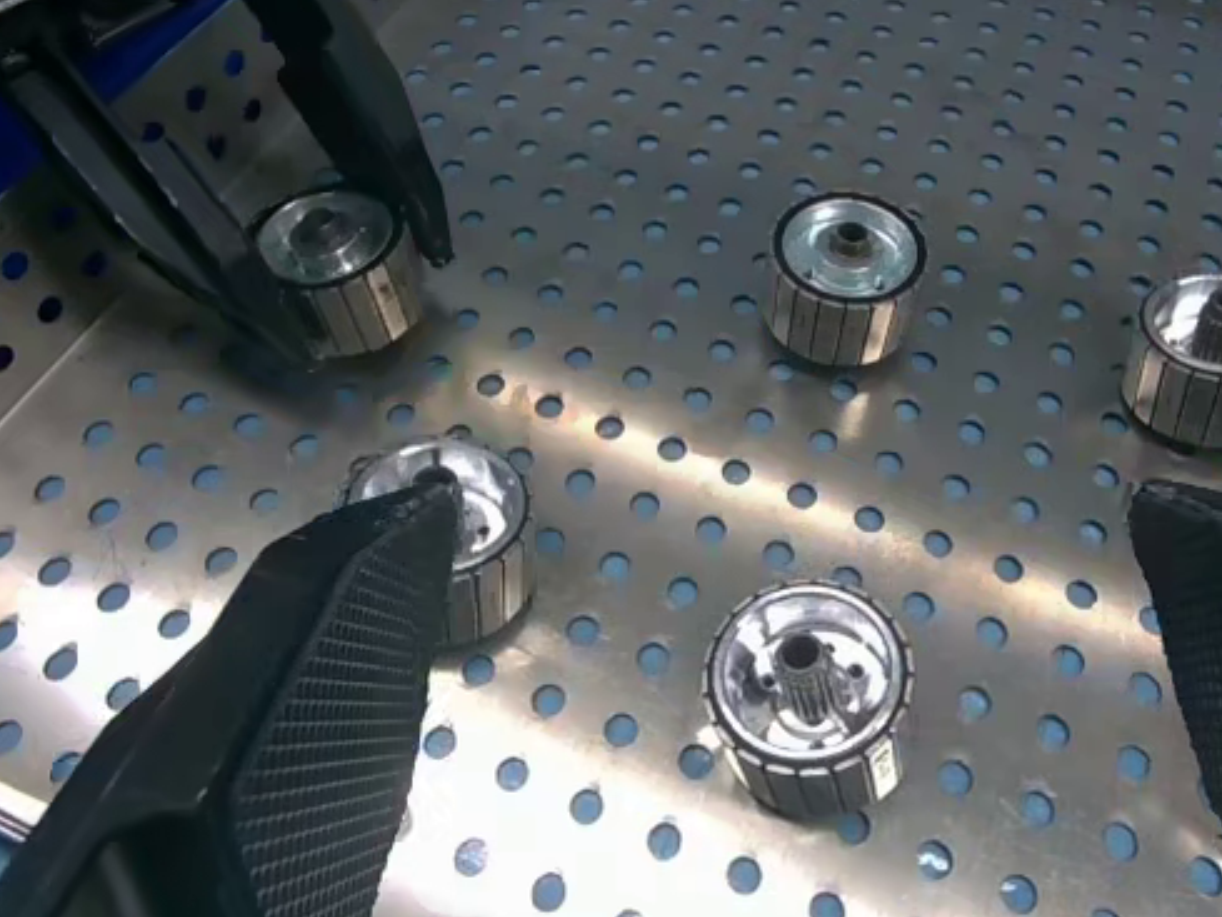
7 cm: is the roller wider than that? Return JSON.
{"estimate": false}
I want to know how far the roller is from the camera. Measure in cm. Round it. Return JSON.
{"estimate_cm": 18}
